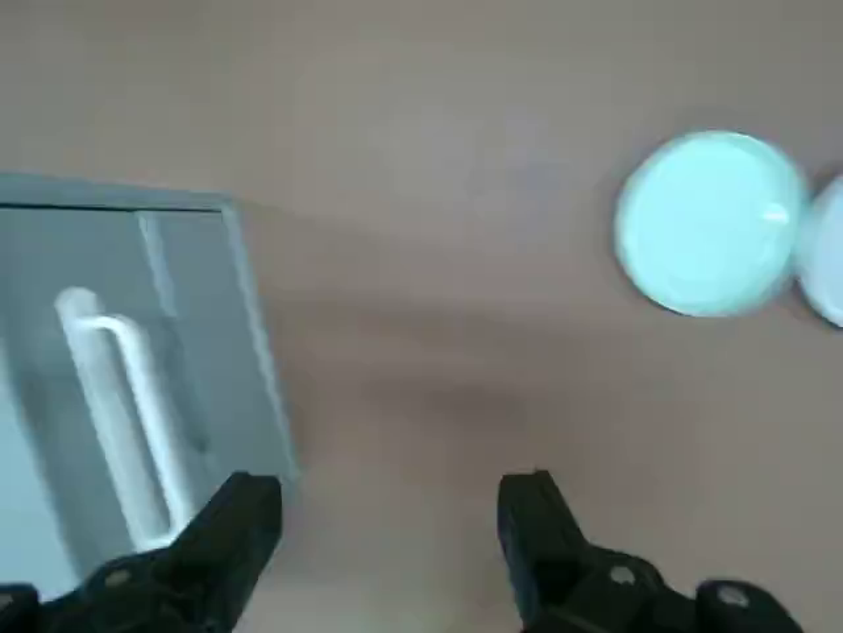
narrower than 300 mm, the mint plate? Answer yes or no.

yes

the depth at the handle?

Roughly 346 mm from the viewpoint.

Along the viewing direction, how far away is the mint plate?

Around 537 mm.

